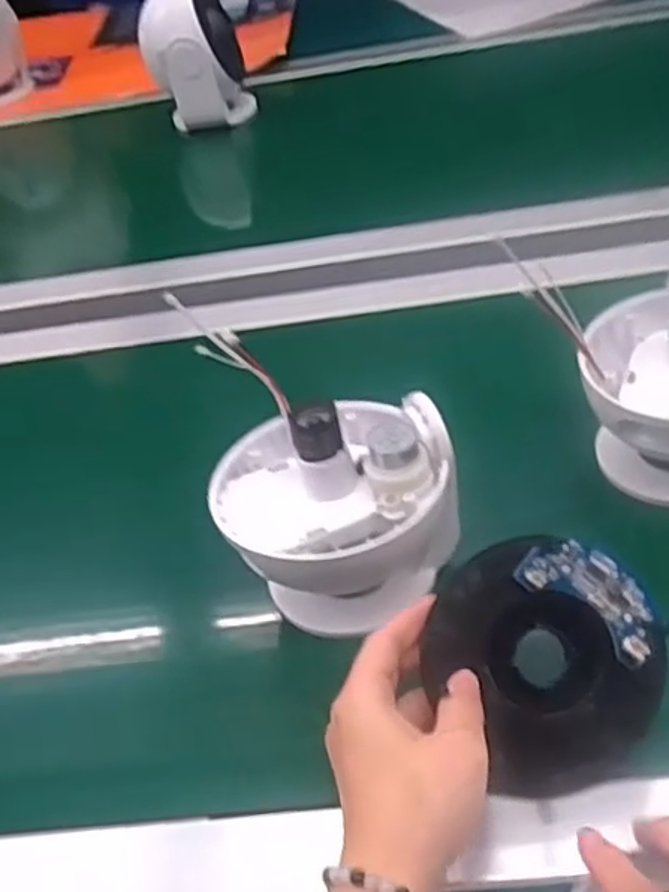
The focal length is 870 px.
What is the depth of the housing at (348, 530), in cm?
45.4
